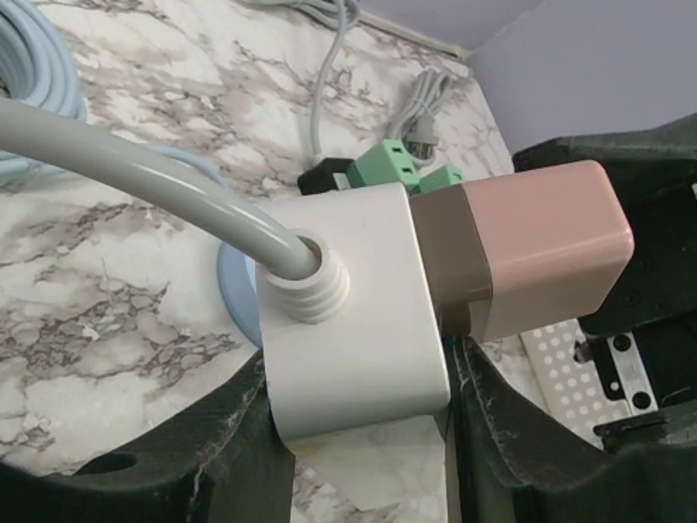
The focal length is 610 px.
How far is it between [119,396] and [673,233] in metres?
0.272

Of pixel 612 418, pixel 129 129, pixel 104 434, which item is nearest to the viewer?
pixel 104 434

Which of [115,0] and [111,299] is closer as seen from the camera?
[111,299]

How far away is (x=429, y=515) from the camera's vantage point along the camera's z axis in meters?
0.447

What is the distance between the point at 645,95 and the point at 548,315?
754mm

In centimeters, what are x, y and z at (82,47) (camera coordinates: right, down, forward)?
(-16.6, -13.4, 40.2)

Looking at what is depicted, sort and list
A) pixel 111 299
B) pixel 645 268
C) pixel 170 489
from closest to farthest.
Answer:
pixel 170 489 < pixel 645 268 < pixel 111 299

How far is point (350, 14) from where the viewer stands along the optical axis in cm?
64.6

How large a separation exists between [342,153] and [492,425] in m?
0.487

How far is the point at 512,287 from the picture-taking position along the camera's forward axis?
122 mm

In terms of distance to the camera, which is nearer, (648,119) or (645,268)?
(645,268)

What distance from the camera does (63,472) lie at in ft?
0.961

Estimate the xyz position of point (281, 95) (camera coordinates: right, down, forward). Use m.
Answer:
(-0.056, -0.140, 0.529)

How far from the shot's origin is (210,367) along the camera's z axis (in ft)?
1.215

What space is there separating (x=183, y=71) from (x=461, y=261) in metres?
0.389

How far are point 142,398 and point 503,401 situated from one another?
0.905 feet

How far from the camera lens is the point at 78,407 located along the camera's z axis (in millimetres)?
310

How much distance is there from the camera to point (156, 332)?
0.355 m

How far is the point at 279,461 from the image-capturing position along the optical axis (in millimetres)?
106

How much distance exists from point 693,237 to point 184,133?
1.114 ft

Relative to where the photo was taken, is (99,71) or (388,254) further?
(99,71)

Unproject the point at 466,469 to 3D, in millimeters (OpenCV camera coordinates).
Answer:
(18, 31, 89)

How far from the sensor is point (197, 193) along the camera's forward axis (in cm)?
9.1
